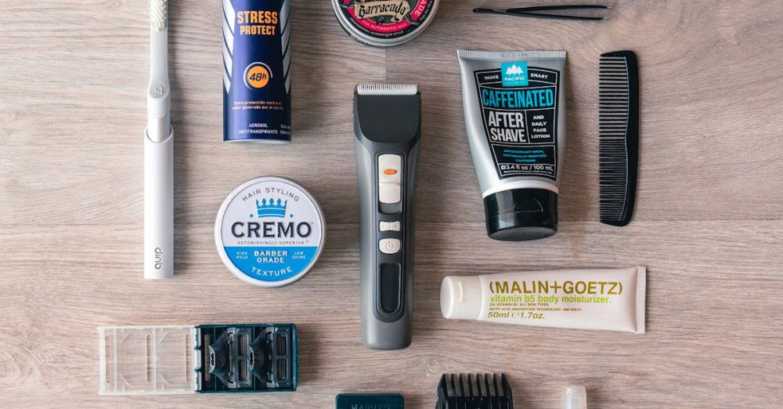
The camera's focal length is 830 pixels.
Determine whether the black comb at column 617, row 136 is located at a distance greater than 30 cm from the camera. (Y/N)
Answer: Y
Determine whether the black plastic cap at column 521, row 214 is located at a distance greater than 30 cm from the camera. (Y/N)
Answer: Y
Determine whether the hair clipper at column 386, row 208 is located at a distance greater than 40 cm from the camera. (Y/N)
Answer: Y
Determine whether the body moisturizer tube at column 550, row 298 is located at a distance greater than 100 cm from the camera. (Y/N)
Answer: N
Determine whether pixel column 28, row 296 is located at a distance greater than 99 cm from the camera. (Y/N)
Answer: N
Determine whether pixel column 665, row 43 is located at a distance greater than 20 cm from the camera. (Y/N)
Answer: Y
